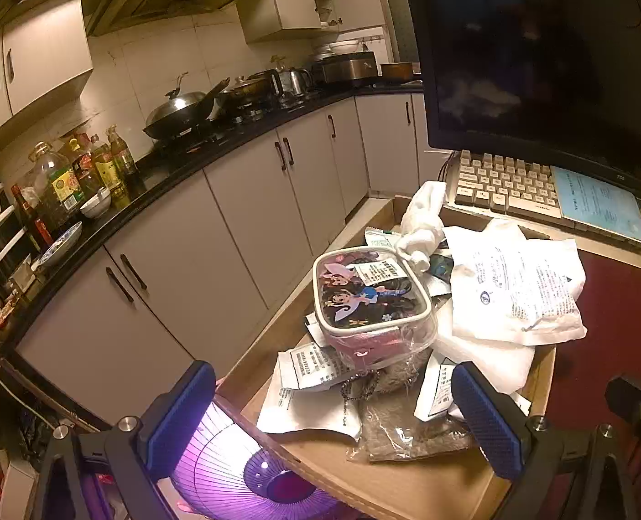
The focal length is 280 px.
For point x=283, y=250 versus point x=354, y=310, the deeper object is point x=283, y=250.
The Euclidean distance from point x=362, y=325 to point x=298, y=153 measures 1118 millimeters.
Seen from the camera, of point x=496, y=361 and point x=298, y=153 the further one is point x=298, y=153.
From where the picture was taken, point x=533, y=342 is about 143 millimeters away.
